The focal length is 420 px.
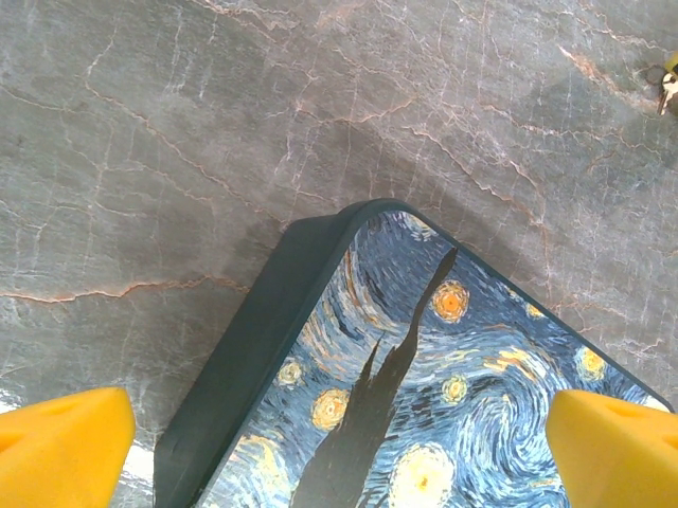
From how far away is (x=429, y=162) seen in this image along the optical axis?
211 mm

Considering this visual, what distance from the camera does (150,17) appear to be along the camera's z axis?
160 mm

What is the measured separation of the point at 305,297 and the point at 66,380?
0.11 m

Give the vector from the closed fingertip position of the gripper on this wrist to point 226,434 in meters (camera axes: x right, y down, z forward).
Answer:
(-0.028, 0.010, 0.010)

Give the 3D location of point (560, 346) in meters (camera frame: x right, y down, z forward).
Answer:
(0.079, 0.032, 0.144)

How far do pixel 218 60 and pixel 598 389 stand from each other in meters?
0.20

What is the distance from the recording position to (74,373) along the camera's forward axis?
154 millimetres

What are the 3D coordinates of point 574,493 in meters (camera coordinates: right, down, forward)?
(0.049, 0.049, 0.085)

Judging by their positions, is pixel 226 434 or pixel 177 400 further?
pixel 177 400

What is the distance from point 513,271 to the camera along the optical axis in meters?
0.23

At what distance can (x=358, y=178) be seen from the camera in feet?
0.64

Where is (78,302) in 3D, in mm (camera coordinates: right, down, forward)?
(-95, 18, 154)

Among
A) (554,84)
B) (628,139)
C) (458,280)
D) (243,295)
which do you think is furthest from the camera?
(628,139)

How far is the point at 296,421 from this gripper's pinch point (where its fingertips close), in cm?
2.0

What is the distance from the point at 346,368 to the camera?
0.11 metres

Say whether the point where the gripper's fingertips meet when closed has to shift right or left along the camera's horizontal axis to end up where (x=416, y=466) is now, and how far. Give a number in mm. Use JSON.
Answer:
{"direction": "right", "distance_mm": 24}

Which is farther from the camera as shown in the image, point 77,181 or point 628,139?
point 628,139

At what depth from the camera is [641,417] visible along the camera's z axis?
7.5 cm

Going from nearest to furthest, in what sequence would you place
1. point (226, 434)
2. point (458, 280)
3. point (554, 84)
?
point (226, 434), point (458, 280), point (554, 84)

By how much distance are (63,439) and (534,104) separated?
26.0 cm

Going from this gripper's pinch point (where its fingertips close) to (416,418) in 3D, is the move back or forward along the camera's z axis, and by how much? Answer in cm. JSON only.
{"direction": "forward", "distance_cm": 2.9}

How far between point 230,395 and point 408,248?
2.54 inches

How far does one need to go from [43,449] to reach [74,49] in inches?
5.64

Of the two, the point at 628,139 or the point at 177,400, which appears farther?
the point at 628,139

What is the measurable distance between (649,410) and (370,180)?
143 millimetres

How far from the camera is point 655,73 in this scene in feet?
0.91

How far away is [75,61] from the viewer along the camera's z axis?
0.15 m
